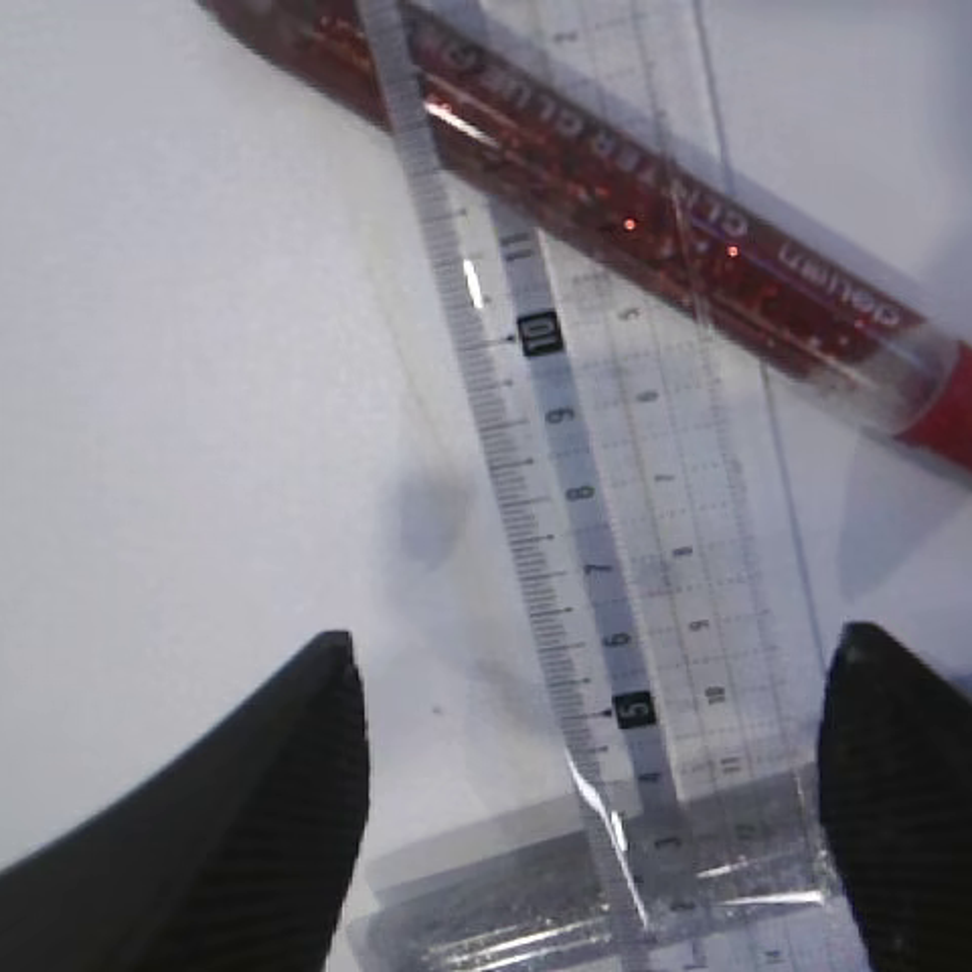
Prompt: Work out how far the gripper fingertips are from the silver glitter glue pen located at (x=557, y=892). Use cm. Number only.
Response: 4.3

